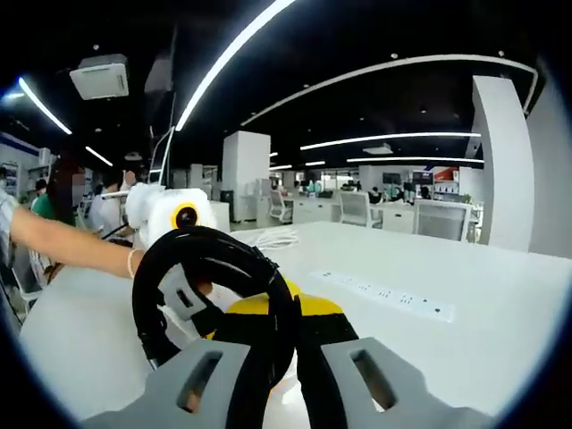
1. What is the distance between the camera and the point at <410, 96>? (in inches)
87.8in.
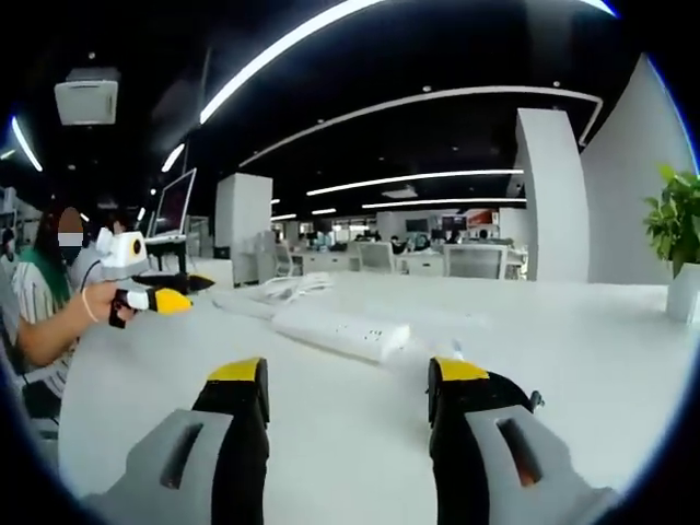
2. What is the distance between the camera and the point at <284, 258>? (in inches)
138.4in.
